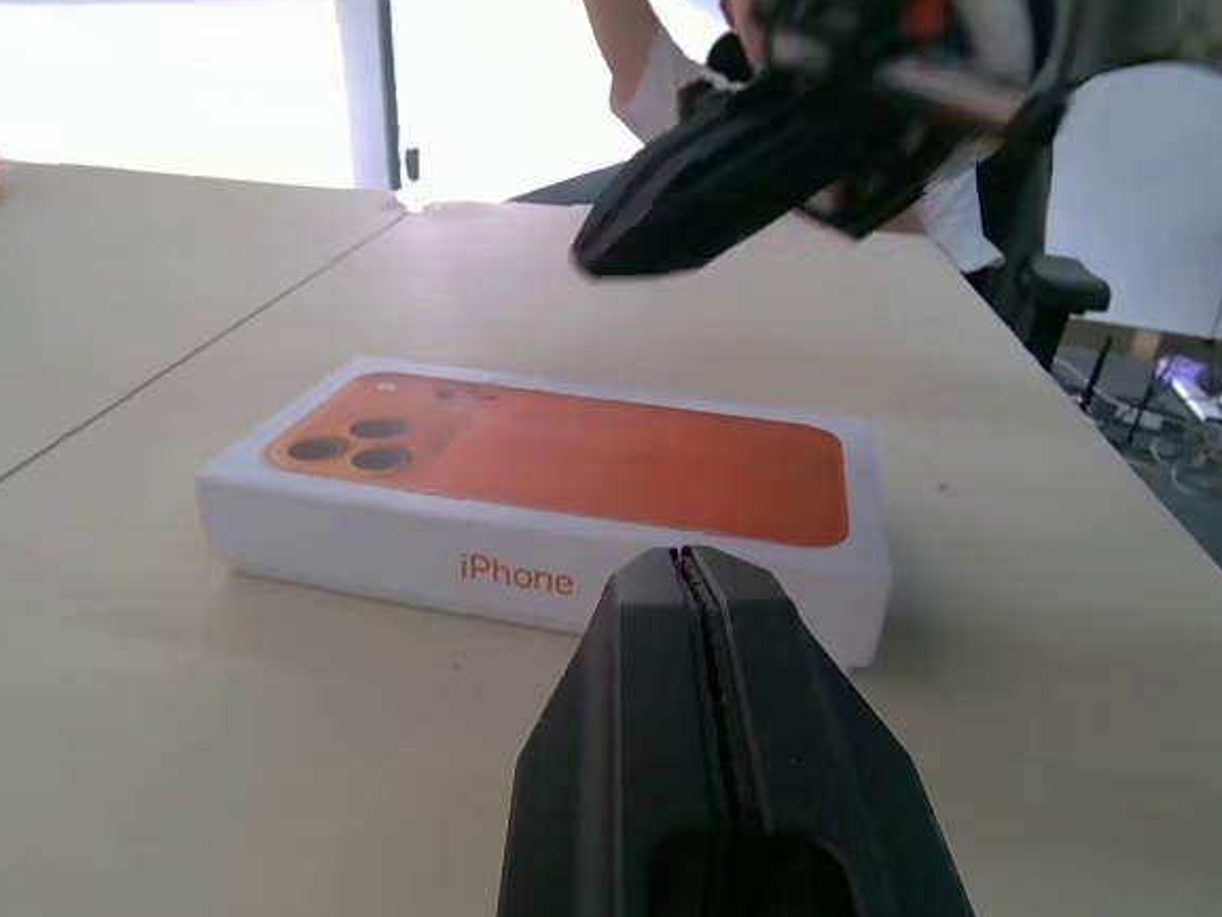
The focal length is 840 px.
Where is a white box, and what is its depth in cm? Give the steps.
Position in the image: (490, 507)
Endpoints: (215, 461), (887, 548)
Apparent size = sqrt((887 - 215)^2 + (548 - 461)^2) = 678 px
Actual size ≈ 17.1 cm
Depth = focal length * actual size / apparent size = 840 * 17.1 / 678 = 21.2 cm
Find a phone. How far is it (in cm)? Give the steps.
Position in the image: (721, 475)
Endpoints: (308, 417), (845, 492)
Apparent size = sqrt((845 - 308)^2 + (492 - 417)^2) = 542 px
Actual size ≈ 15.2 cm
Depth = focal length * actual size / apparent size = 840 * 15.2 / 542 = 23.6 cm
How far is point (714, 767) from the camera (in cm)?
6.1
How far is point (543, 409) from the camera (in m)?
0.250
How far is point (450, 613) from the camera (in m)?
0.227
